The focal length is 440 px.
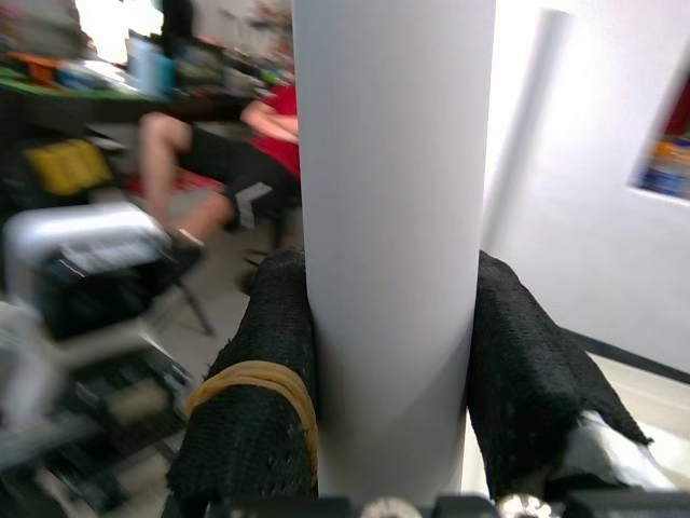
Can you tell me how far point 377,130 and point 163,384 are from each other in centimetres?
11.9

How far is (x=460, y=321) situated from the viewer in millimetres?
70

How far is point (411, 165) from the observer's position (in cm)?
6.1

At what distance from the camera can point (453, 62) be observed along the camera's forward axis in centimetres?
5.9

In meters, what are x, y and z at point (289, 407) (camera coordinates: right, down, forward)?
(-0.007, 0.020, 0.058)

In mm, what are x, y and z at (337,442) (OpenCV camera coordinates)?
(-1, 34, 78)

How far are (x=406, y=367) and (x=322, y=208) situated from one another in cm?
2.8

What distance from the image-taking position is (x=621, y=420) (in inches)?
2.43

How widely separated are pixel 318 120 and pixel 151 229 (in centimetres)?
13.6

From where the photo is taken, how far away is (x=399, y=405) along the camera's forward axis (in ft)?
0.23

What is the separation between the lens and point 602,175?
0.87 m

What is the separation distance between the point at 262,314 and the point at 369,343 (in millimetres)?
18

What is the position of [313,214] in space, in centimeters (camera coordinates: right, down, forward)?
(-0.5, -0.6, 7.0)

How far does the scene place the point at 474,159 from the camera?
0.216ft

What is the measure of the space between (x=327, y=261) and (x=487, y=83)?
0.04 metres

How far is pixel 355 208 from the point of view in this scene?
0.06m

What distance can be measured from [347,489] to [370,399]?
22mm

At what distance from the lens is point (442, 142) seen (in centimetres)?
6.2
